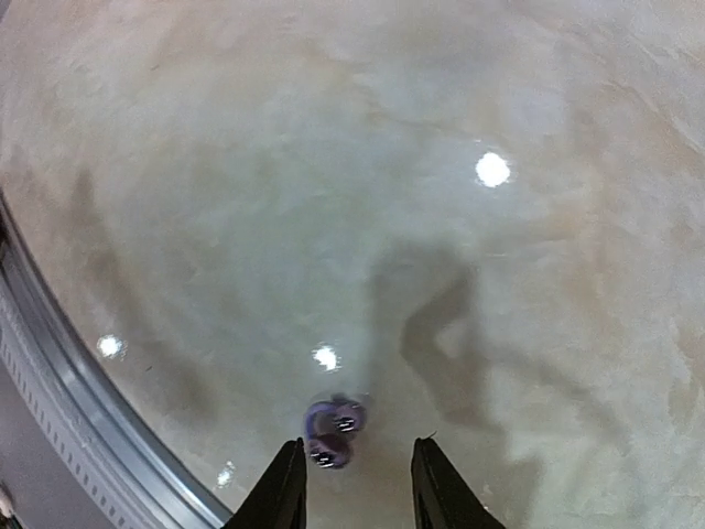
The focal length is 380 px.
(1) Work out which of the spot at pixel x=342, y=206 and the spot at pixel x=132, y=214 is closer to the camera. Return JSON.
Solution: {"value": "spot at pixel x=342, y=206"}
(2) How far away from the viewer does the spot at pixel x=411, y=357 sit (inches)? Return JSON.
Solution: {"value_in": 5.4}
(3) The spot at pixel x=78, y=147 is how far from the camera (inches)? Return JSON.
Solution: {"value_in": 7.3}
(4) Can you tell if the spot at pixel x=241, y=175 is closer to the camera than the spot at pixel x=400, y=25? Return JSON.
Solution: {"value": false}
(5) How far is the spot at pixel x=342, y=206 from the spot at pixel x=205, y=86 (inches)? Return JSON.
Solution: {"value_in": 3.6}
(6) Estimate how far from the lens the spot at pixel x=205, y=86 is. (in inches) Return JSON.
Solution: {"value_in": 6.1}
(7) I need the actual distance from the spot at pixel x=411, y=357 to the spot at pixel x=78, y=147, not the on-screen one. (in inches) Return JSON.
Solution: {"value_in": 8.9}
